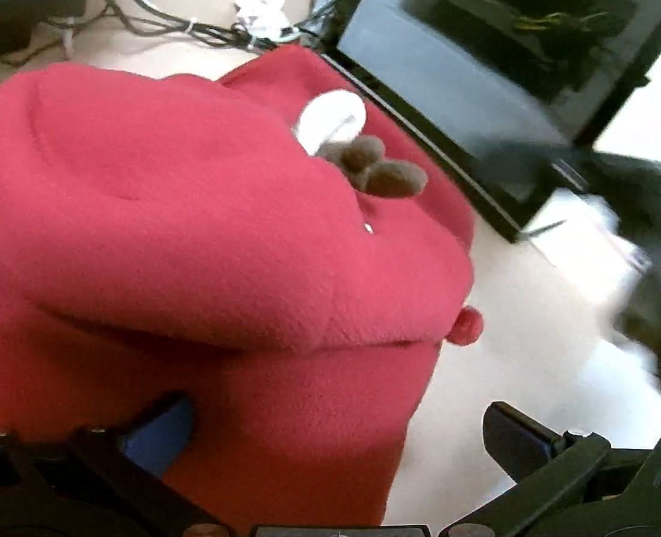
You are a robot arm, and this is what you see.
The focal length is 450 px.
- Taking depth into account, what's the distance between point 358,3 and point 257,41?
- That's roughly 5.2 inches.
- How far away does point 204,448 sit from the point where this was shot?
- About 5.1 inches from the camera.
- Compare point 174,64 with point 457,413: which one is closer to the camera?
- Should be point 457,413.
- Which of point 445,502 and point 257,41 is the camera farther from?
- Point 257,41 is further.
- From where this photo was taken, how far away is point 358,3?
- I'd say 19.3 inches.
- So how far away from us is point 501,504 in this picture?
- Roughly 2.6 inches.
